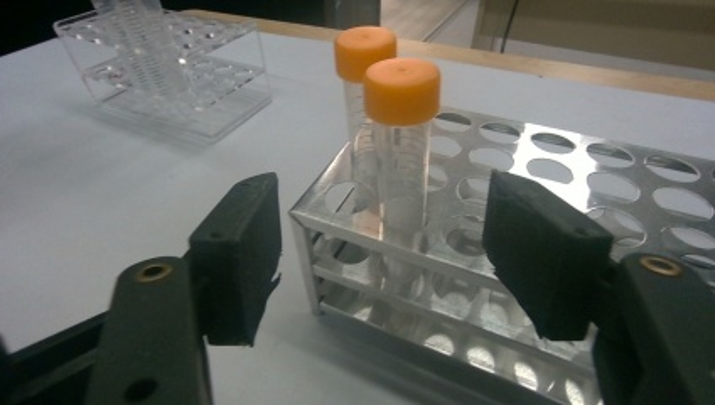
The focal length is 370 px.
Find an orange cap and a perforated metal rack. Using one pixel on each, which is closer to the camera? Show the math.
Orange cap: pixel (366, 44), depth ≈ 11.5 cm
Perforated metal rack: pixel (641, 189), depth ≈ 14.1 cm
Comparison: 11.5 < 14.1
Closer to the camera: orange cap
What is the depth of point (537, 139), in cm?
17.5
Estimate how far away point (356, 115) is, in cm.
13.6
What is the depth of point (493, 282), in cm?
10.3
